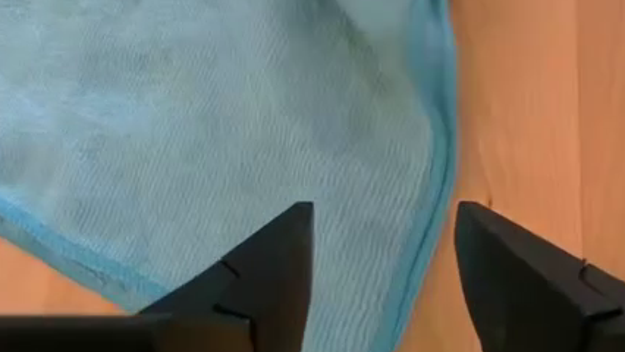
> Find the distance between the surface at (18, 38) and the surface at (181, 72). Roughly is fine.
9 centimetres
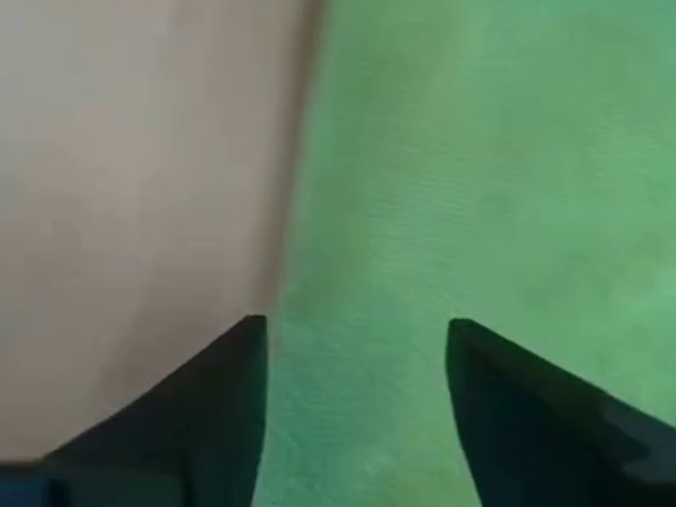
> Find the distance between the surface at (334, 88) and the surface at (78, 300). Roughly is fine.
7 centimetres
